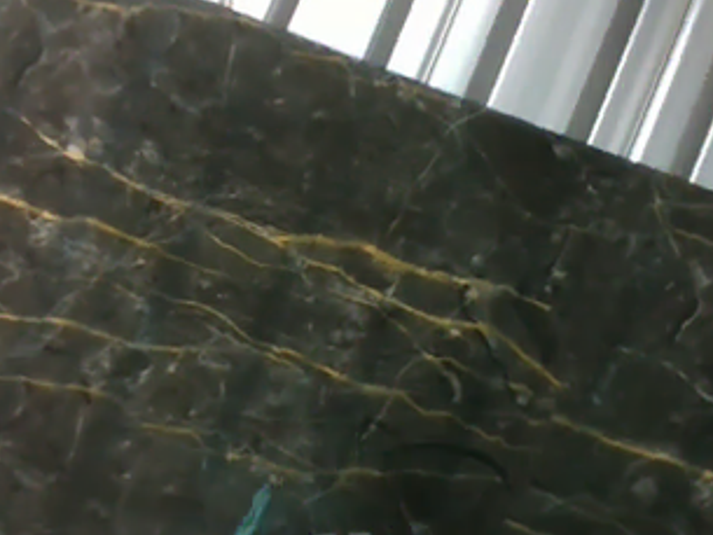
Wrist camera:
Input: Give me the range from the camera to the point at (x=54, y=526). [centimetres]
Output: 38.1 centimetres
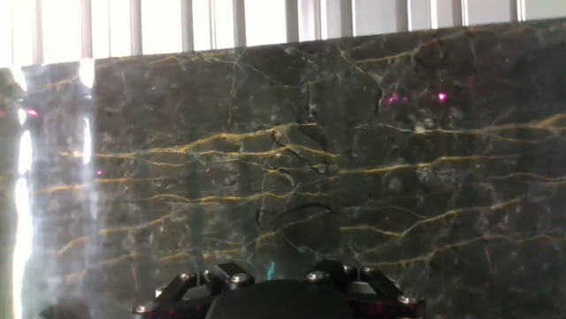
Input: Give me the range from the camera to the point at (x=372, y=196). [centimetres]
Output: 29.1 centimetres
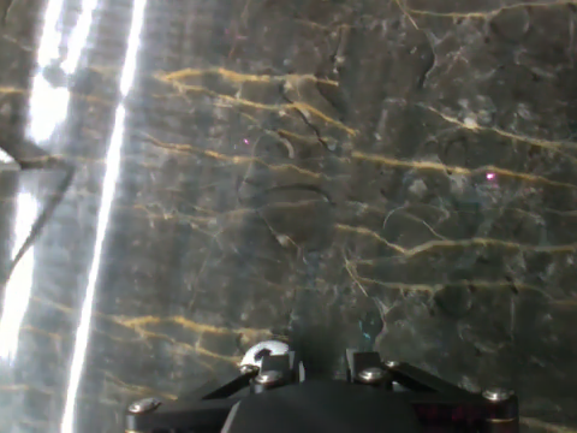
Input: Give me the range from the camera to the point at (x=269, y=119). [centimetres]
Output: 30.9 centimetres
